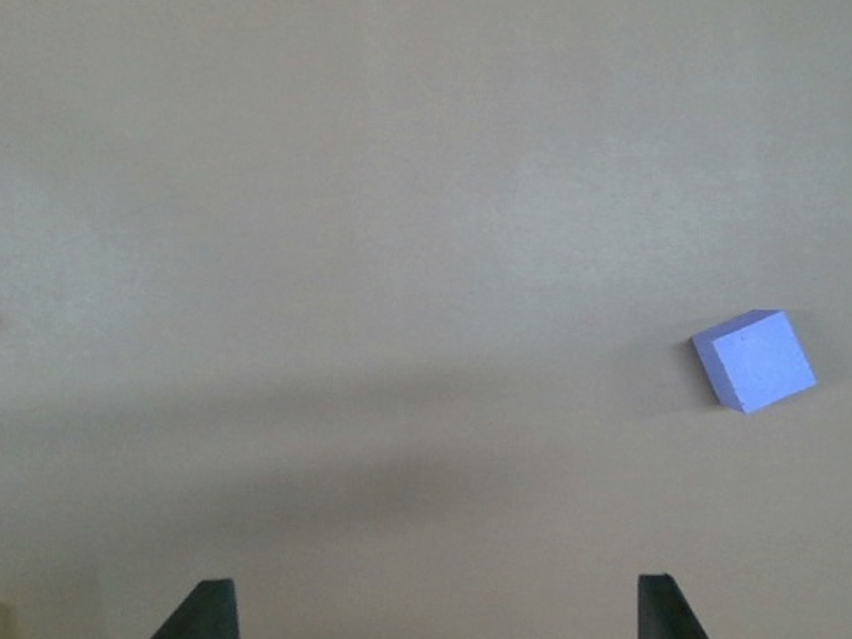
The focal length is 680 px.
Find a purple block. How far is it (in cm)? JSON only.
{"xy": [752, 356], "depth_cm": 50.9}
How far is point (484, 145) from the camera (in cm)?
56.2
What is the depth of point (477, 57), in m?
0.556
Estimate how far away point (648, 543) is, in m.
0.580
